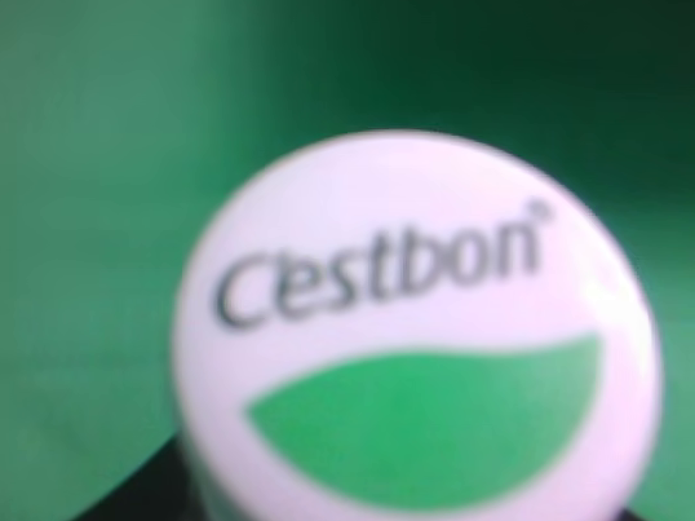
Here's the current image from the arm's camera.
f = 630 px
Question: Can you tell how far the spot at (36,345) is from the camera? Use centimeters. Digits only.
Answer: 29.0

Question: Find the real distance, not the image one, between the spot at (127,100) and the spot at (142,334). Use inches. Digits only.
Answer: 5.0

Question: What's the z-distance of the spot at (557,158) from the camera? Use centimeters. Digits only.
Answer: 33.0

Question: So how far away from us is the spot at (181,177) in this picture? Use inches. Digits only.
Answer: 12.7

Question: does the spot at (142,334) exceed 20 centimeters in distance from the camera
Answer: Yes

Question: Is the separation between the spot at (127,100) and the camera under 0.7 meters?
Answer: Yes

